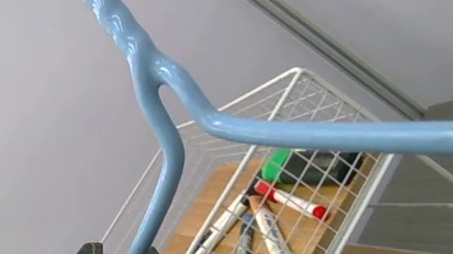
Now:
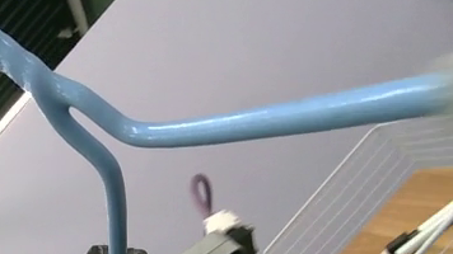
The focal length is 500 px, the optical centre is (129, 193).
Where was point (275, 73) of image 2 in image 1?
[92, 78]
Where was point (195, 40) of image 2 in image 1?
[6, 51]
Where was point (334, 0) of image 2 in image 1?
[139, 3]
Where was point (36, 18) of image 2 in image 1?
out of view
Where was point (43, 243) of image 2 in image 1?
out of view
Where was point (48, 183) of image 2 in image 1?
out of view
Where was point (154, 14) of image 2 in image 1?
out of view
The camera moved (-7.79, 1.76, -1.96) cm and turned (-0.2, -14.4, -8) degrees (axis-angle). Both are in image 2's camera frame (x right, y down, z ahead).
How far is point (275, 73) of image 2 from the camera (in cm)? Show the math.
Match in image 1: (92, 78)
Lens distortion: small
With the camera's turn undone = (92, 78) rotated by (0.2, 14.4, 8) degrees = (235, 79)
Shift in x = 235 - 275 = -40 px
Pixels from centre = 235 - 129 = 106 px
Depth = (focal length · move right - pixels from centre · move ahead) / shift = (500 · (-7.79) - 106 · (-1.96)) / (-40) = (-3895 - (-207.76)) / (-40) = -3687.24 / (-40) = 92.2 cm
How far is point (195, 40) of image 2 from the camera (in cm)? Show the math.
Match in image 1: (6, 51)
Lens distortion: small
With the camera's turn undone = (6, 51) rotated by (0.2, 14.4, 8) degrees = (154, 46)
Shift in x = 154 - 195 = -41 px
Pixels from centre = 154 - 129 = 25 px
Depth = (focal length · move right - pixels from centre · move ahead) / shift = (500 · (-7.79) - 25 · (-1.96)) / (-41) = (-3895 - (-49)) / (-41) = -3846 / (-41) = 93.8 cm
